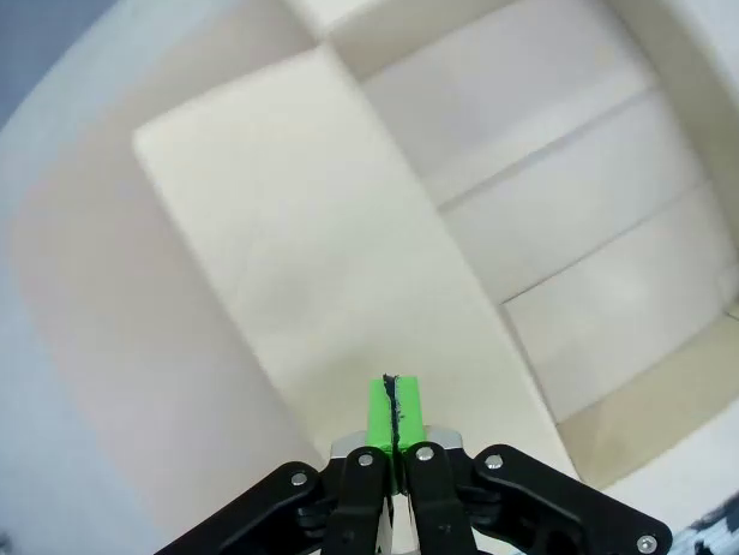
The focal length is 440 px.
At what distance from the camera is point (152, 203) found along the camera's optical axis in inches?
15.02

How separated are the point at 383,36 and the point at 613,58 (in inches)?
8.26

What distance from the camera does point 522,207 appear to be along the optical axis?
13.21 inches

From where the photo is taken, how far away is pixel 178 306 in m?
0.39

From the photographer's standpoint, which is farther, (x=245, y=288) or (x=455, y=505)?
(x=245, y=288)

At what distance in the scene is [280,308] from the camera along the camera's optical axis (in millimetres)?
212

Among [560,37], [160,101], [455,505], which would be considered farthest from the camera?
[160,101]

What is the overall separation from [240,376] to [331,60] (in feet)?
0.95

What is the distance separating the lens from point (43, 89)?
1.279ft

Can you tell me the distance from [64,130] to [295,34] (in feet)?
0.95

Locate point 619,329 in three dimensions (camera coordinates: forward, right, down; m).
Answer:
(0.334, 0.218, 0.045)

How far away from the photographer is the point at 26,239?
416mm

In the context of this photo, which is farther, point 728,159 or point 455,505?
point 728,159

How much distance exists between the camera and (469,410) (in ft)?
0.78

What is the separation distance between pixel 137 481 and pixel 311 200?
44.0cm

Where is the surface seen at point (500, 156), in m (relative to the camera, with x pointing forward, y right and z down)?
(0.332, 0.106, -0.098)

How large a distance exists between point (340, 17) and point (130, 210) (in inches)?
11.20

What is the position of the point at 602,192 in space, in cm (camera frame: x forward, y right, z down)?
(32.5, 19.6, -7.1)

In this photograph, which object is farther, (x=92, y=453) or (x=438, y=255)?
(x=92, y=453)

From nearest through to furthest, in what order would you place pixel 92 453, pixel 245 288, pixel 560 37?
pixel 245 288 → pixel 560 37 → pixel 92 453

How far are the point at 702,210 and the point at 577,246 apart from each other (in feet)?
0.46

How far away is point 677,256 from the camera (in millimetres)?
320

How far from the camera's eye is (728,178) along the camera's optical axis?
275mm
